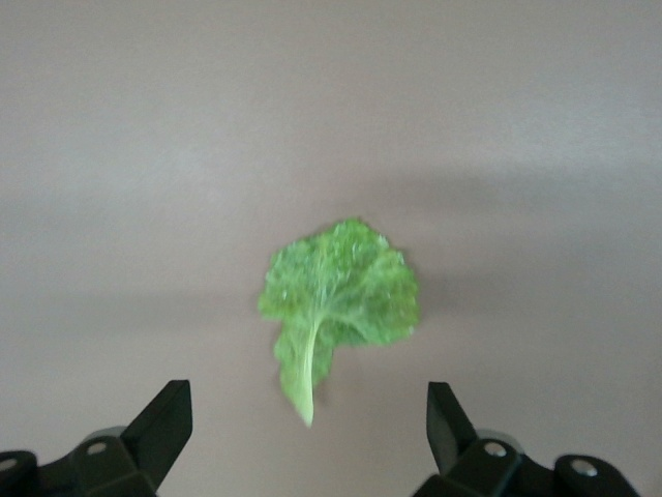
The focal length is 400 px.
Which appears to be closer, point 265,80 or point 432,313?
point 265,80

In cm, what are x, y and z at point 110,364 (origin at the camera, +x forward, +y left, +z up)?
(35.7, 20.1, -10.0)

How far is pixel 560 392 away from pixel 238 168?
34.7 centimetres

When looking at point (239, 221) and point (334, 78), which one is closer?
point (334, 78)

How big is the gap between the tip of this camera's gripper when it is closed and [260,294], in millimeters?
190

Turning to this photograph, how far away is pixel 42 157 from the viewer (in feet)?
1.057

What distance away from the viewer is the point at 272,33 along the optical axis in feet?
1.000

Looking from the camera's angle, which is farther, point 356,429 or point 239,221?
point 356,429

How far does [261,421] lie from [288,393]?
1.93 inches

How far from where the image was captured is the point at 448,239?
1.103 ft

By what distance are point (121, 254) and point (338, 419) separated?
241 mm

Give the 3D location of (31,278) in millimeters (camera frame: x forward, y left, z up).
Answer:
(341, 260, -21)

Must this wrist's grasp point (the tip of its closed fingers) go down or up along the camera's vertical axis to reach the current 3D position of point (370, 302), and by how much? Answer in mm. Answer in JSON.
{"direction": "up", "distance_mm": 22}

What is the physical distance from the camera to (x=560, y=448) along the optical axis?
1.229ft

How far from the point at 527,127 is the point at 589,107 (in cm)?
5.1

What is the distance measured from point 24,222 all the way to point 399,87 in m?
0.328

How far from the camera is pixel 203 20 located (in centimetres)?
30.3

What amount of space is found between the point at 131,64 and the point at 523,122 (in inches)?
12.27

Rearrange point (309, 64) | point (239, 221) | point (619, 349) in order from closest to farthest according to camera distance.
point (309, 64) < point (239, 221) < point (619, 349)

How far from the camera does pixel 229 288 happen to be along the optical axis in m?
0.344

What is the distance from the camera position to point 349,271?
1.076ft

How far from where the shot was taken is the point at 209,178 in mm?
326

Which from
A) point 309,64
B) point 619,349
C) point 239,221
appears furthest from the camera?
point 619,349

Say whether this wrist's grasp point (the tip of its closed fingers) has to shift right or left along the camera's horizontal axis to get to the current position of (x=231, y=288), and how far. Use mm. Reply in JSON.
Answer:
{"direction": "left", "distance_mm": 78}

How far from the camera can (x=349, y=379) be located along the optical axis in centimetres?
36.1

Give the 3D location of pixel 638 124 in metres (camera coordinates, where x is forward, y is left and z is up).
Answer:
(0.318, -0.244, 0.103)

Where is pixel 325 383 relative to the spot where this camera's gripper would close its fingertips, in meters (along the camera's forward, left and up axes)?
(0.197, -0.002, -0.055)
